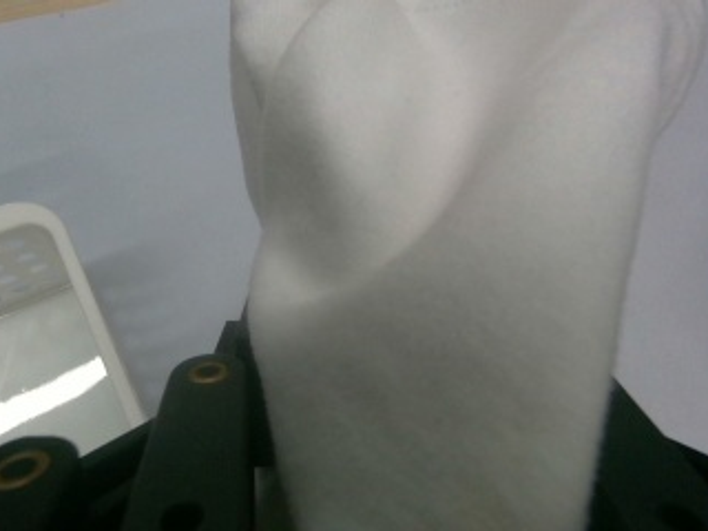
Operator: Order the surface at x=492, y=111 and the surface at x=147, y=189 by distance to the camera: which is closest?
1. the surface at x=147, y=189
2. the surface at x=492, y=111
Robot: 2.
Operator: Order the surface at x=463, y=366 and the surface at x=175, y=155 by distance to the camera: which is closest?
1. the surface at x=463, y=366
2. the surface at x=175, y=155
Robot: 1.
Operator: For this image, determine the depth of the surface at x=355, y=315.
1. 4 cm
2. 7 cm
3. 2 cm
Robot: 2.
Operator: Tell me the distance from the viewpoint to the surface at x=419, y=253.
1. 7 cm
2. 11 cm
Robot: 1.
Operator: Looking at this photo, what's the depth of the surface at x=560, y=397?
1. 6 cm
2. 2 cm
3. 1 cm
4. 3 cm
Robot: 1.
Operator: Tell me how far it is between the surface at x=463, y=366 and the surface at x=492, y=111.
1. 4 cm
2. 2 cm
Robot: 1.
